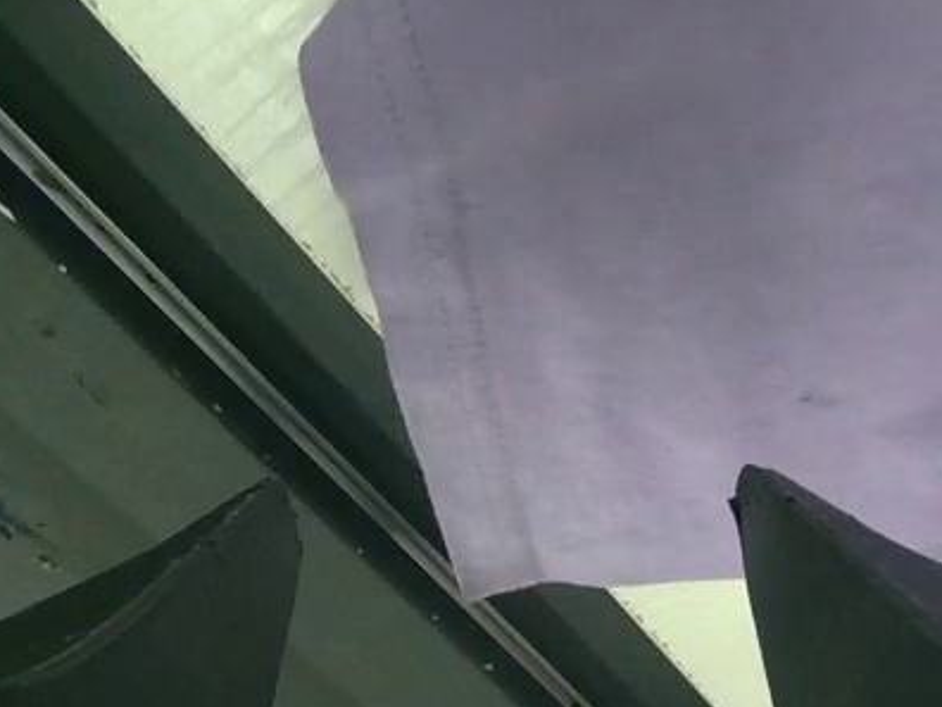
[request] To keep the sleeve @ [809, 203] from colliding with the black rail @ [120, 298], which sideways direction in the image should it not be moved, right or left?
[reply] left
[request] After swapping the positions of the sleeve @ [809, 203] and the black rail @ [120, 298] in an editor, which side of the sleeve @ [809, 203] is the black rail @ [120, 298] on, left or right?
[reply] right
